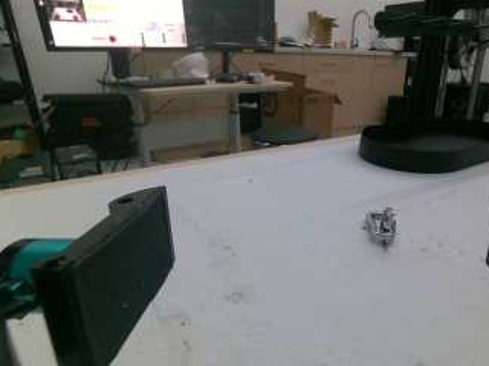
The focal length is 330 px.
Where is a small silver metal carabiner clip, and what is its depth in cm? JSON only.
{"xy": [381, 218], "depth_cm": 27.9}
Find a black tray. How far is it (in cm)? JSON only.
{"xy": [414, 153], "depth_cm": 40.4}
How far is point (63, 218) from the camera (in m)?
0.28
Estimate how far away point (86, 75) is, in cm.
253.4
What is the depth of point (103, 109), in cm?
215.5
